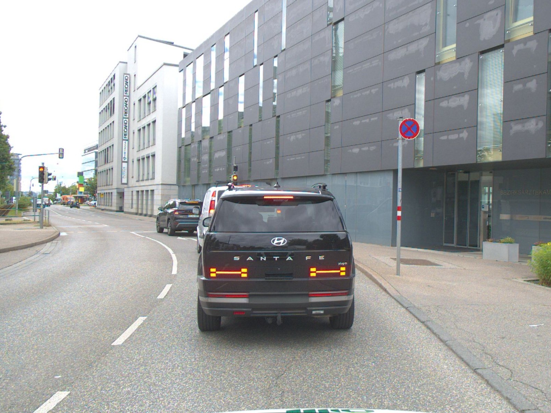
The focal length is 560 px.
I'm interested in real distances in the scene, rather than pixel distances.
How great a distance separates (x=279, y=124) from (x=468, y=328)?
79.7 ft

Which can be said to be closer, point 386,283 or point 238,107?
point 386,283

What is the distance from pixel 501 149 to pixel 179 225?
47.8 ft

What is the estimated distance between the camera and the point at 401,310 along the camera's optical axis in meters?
7.97

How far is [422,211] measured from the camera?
21087 millimetres

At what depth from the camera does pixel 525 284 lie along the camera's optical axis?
1046cm

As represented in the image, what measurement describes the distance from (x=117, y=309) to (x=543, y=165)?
14.0m

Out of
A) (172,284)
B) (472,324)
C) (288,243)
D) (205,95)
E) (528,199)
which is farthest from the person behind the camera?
(205,95)

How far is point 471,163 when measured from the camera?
56.4ft

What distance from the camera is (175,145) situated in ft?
183

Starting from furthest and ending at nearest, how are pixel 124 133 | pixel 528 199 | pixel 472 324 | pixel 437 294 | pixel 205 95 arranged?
pixel 124 133, pixel 205 95, pixel 528 199, pixel 437 294, pixel 472 324

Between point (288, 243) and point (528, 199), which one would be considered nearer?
point (288, 243)

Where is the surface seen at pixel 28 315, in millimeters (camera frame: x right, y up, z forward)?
(-3467, -1461, 8002)

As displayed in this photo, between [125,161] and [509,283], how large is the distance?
66842 millimetres

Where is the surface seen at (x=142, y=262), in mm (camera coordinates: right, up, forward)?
(-3503, -1409, 14862)

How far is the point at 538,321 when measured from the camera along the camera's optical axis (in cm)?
701

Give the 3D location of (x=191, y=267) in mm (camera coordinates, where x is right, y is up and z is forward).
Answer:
(-2003, -1392, 13379)

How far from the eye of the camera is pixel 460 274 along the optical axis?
11636 mm

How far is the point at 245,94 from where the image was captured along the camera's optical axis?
3459cm

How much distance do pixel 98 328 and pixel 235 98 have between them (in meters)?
30.5

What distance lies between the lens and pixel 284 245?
6.09 metres

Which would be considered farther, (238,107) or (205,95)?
(205,95)

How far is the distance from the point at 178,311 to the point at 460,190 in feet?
54.0
